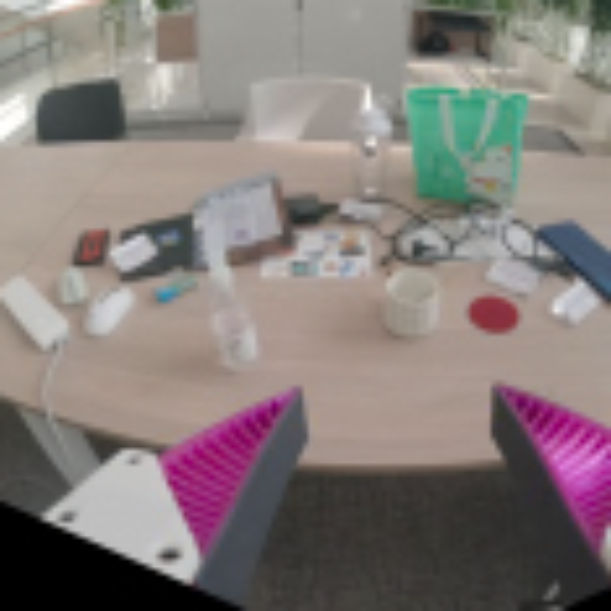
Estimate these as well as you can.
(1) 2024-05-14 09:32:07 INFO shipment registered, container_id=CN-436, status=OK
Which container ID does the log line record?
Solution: CN-436
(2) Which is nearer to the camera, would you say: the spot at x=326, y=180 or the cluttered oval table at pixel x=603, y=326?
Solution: The cluttered oval table at pixel x=603, y=326.
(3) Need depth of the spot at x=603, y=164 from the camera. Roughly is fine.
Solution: 1.1 meters.
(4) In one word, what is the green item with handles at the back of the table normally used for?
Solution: Carrying
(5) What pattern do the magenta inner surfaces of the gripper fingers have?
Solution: They have a row of repeated parallel ridges or stripes.
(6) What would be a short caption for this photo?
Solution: Robot gripper facing a cluttered table
